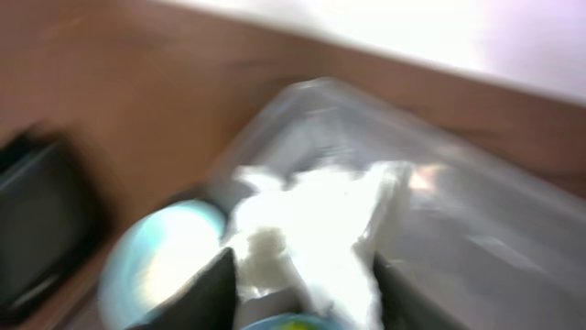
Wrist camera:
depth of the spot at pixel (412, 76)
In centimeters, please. 37 cm
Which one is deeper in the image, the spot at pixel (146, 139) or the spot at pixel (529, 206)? The spot at pixel (146, 139)
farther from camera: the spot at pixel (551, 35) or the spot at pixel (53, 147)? The spot at pixel (53, 147)
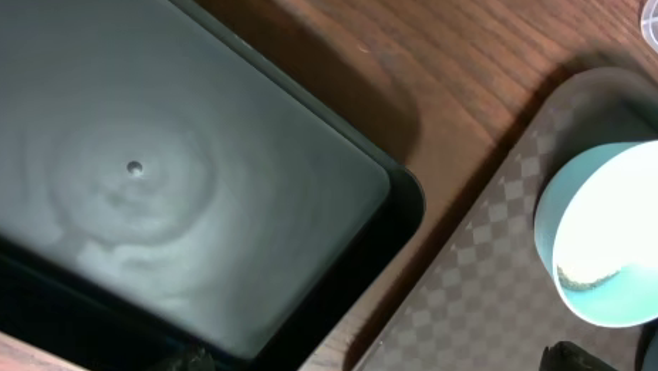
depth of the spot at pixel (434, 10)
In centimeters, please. 26 cm
